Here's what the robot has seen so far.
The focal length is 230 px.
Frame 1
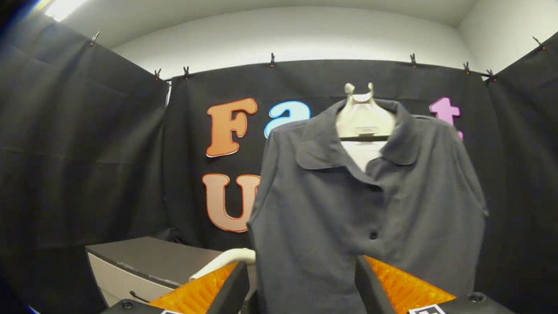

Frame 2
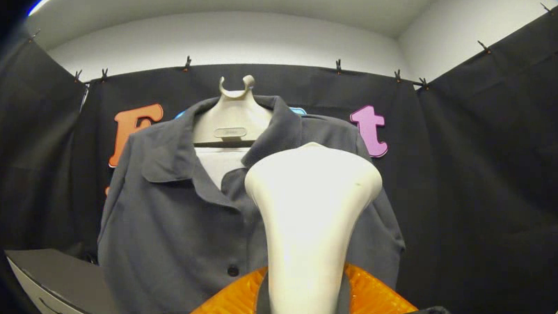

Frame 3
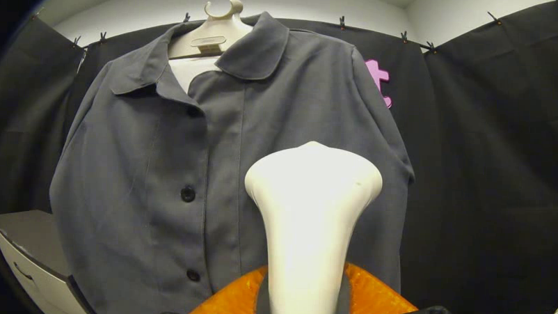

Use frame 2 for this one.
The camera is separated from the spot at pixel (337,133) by 349 mm.
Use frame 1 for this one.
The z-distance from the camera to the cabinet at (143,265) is 453 mm.
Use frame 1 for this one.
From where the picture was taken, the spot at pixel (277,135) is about 474 mm away.
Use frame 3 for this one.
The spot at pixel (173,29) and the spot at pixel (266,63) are 175 mm apart.
